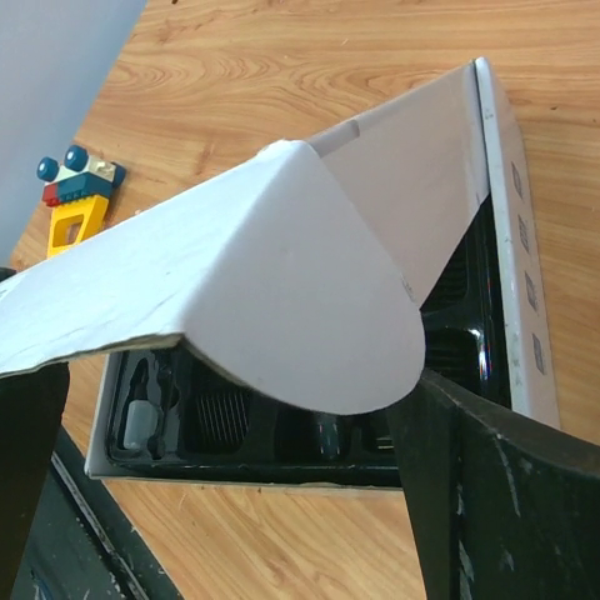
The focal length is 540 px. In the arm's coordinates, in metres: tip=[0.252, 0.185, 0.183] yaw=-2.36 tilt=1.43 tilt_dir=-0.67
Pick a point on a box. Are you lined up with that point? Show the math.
Box: at (274, 271)
Where the gripper would land if lowered vertically: (453, 462)
Offset right in the picture ≈ 0.042 m (measured in the arm's xy plane; from this camera angle, the point appears left of the landing spot)
Offset up in the picture ≈ -0.003 m
Picture right, in the arm's axes = (cos(yaw), sin(yaw)) = (cos(-2.36), sin(-2.36)) = (-0.710, -0.704)
Picture up, in the arm's axes = (-sin(yaw), cos(yaw)) = (0.704, -0.710)
Move = offset right × picture right + offset up × picture up = 0.042 × (-0.710, -0.704) + (-0.003) × (0.704, -0.710) = (-0.032, -0.027) m
Target = tip + move = (0.252, 0.185) + (-0.032, -0.027) = (0.220, 0.158) m
Length of the move = √((-0.032)² + (-0.027)²) = 0.042 m
Lined up (within 0.02 m)? 0.042 ≥ 0.02, so no
